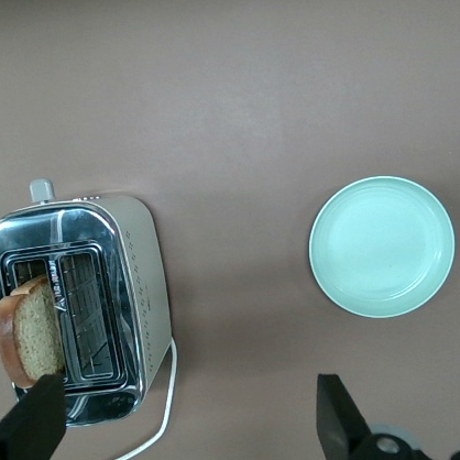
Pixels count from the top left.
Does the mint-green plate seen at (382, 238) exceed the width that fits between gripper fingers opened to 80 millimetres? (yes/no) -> yes
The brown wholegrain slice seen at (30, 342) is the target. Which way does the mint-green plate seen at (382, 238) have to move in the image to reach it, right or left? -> left
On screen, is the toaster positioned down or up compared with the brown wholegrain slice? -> up
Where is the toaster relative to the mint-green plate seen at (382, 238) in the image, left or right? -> left
